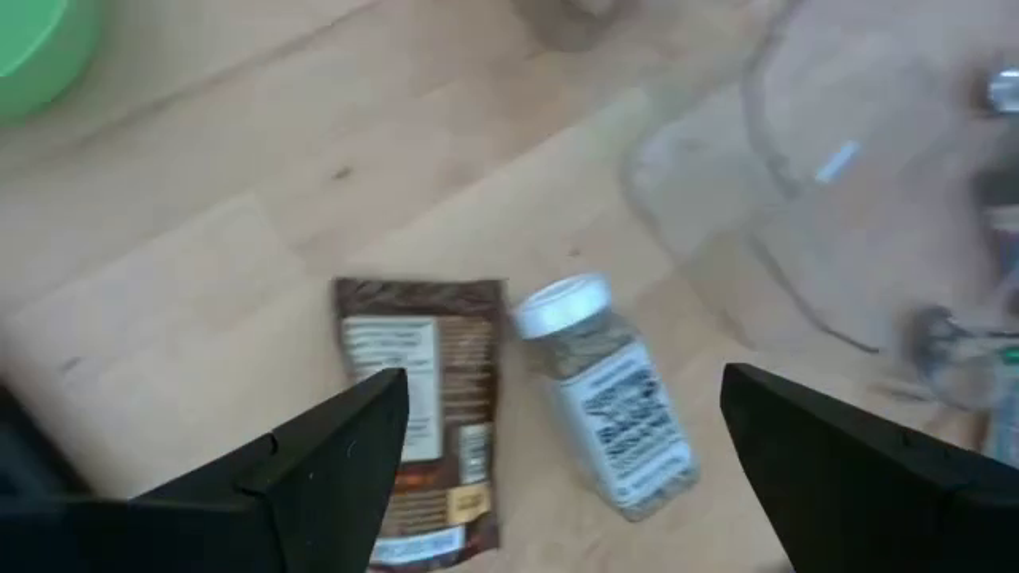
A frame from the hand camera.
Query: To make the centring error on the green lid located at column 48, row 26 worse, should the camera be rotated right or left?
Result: Right
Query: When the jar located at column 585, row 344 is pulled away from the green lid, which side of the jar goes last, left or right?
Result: Left
